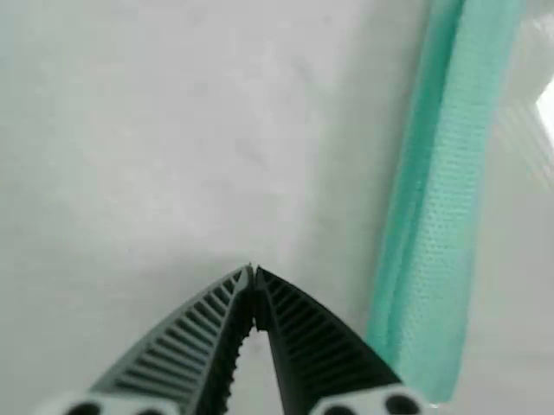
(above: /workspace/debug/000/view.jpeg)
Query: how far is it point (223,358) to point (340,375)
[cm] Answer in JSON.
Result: {"estimate_cm": 2.8}
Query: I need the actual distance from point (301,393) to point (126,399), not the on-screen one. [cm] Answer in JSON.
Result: {"estimate_cm": 3.4}
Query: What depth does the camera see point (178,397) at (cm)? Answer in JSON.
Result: {"estimate_cm": 7.9}
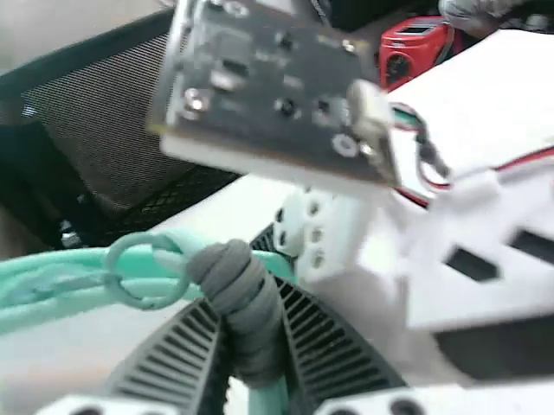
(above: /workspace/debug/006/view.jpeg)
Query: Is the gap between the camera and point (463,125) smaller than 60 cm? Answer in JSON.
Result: {"estimate": true}
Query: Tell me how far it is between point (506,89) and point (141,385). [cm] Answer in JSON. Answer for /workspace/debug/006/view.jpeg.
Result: {"estimate_cm": 48.3}
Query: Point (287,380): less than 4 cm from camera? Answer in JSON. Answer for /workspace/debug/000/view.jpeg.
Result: {"estimate": false}
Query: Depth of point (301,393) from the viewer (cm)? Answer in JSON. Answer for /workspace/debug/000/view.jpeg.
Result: {"estimate_cm": 8.1}
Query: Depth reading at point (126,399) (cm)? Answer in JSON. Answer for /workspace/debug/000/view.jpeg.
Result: {"estimate_cm": 7.6}
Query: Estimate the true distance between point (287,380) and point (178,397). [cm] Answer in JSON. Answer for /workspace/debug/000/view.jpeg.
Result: {"estimate_cm": 2.4}
